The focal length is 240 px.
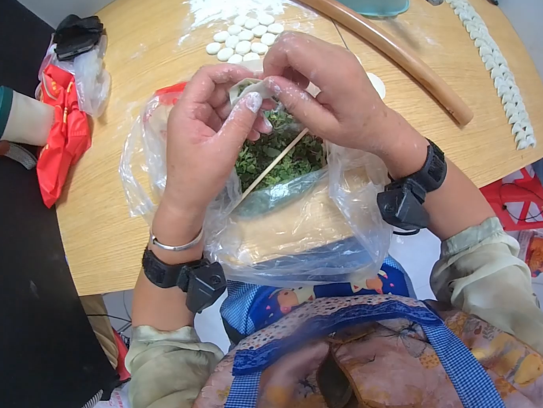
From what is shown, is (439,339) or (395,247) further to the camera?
(395,247)

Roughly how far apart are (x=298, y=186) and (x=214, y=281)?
0.14 m

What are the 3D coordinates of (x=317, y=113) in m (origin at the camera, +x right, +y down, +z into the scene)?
(0.034, -0.068, 0.173)

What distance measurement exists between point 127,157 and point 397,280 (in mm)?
453

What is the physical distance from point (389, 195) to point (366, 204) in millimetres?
27

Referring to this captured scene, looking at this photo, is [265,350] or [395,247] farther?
[395,247]

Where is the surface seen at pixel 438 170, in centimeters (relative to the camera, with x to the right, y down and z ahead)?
(16.1, -3.2, 19.5)

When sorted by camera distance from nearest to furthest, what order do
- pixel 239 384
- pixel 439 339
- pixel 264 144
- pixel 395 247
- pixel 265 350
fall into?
pixel 439 339
pixel 239 384
pixel 265 350
pixel 264 144
pixel 395 247

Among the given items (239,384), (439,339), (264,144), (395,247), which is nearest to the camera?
(439,339)

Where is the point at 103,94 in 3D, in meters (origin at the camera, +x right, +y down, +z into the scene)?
(-0.284, -0.181, 0.306)

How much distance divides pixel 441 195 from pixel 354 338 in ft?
0.58

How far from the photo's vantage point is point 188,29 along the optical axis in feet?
1.03

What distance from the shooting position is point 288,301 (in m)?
0.36

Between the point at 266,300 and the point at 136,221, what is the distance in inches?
9.86

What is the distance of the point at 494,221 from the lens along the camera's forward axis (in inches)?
7.97

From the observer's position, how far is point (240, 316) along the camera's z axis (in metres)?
0.40

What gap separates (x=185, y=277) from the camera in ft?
0.78

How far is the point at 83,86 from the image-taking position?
26.6 centimetres

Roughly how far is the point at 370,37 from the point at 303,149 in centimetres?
21.4

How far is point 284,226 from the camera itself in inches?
11.18

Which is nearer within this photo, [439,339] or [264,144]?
[439,339]

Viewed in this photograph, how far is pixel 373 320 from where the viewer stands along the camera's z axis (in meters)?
0.20

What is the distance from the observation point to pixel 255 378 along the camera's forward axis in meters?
0.19
